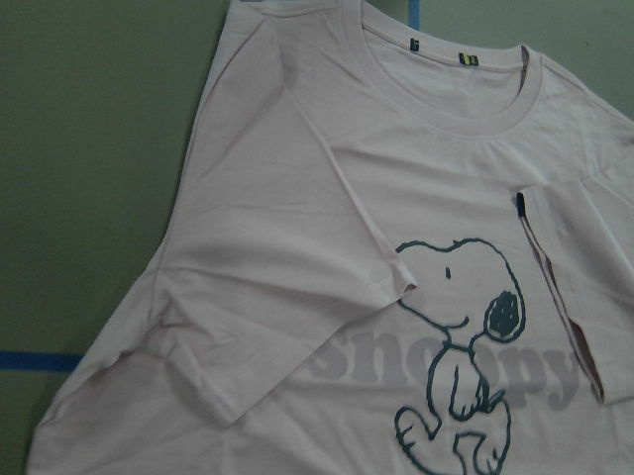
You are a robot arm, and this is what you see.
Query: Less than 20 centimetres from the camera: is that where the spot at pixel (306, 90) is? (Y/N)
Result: N
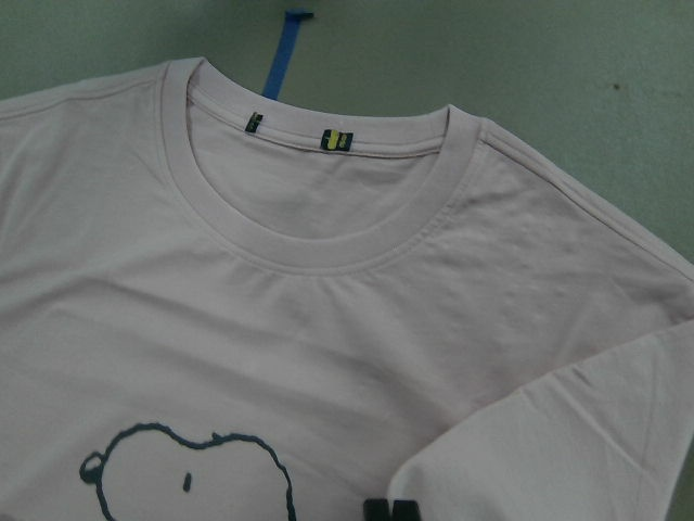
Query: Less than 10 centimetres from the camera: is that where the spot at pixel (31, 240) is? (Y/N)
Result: N
